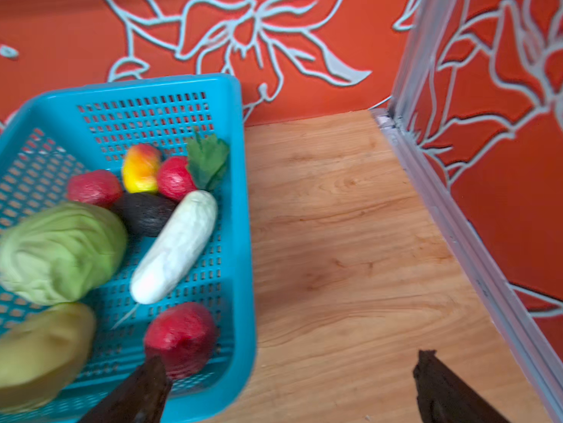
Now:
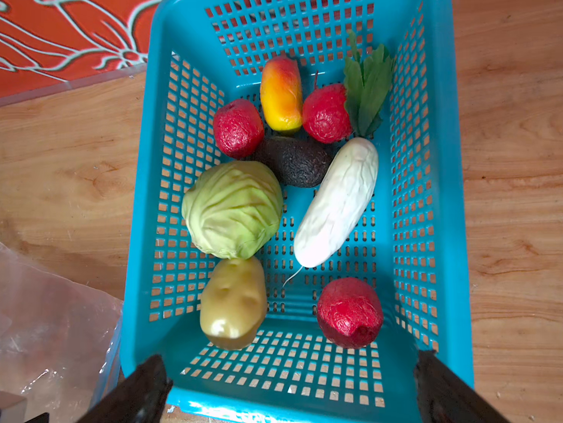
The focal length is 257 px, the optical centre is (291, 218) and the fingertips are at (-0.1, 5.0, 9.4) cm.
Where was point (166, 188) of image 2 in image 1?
out of view
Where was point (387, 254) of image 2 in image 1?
[229, 284]
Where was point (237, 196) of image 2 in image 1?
[63, 221]
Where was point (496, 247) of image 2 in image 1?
[316, 267]
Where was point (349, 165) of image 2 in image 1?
[187, 205]
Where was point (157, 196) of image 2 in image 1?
out of view
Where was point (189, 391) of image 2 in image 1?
out of view
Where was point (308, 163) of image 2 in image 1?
[154, 209]
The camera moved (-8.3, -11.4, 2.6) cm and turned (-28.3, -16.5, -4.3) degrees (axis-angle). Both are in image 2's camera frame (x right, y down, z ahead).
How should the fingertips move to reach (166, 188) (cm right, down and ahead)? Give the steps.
Same point in image 1: out of view, so can't triangulate
Depth ≈ 25.3 cm
Right of the camera ≈ -12.3 cm
Down from the camera ≈ -2.8 cm
From the fingertips = (right, down, depth) − fingertips = (-12.3, -2.8, 25.3) − (-0.1, 5.0, 9.4) = (-12.2, -7.8, 15.9) cm
Between the fingers? no
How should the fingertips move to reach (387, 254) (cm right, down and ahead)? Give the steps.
Same point in image 1: (229, 284)
Lens distortion: small
Corrected for the turn = (229, 284) rotated by (28.3, 16.5, 4.3) degrees = (306, 152)
Parallax in y = 152 − 254 = -102 px
Pixels from centre = 152 − 218 = -66 px
Depth = (focal length × move down − pixels from centre × move ahead) ÷ parallax = (257 × (-11.4) − (-66) × 2.6) ÷ (-102) = (-2929.8 − (-171.6)) ÷ (-102) = -2758.2 ÷ (-102) = 27.0 cm
Right of the camera ≈ 10.2 cm
Down from the camera ≈ 3.5 cm
From the fingertips = (right, down, depth) − fingertips = (10.2, 3.5, 27.0) − (-0.1, 5.0, 9.4) = (10.3, -1.5, 17.6) cm
Between the fingers? no
